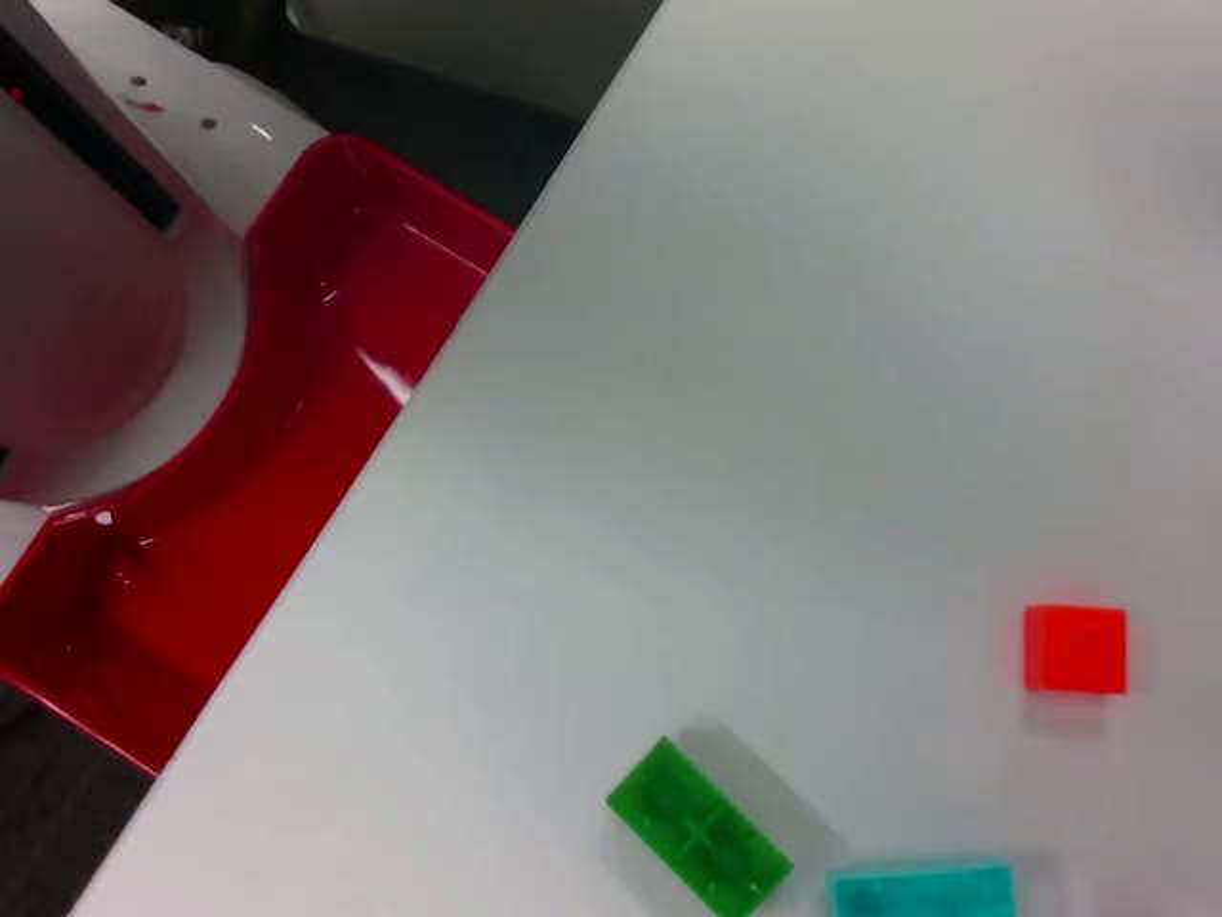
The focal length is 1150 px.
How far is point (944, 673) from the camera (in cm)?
21.9
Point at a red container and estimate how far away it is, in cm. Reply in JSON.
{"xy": [210, 556], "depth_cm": 74.0}
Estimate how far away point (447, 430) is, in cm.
22.9
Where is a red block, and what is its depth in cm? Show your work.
Pixel: (1077, 648)
Edge pixels: (1075, 606), (1075, 694)
Apparent span = 694 - 606 = 88 px
Actual span ≈ 1.6 cm
Depth = focal length × actual span / apparent span = 1150 × 1.6 / 88 = 20.9 cm
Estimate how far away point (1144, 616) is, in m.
0.22
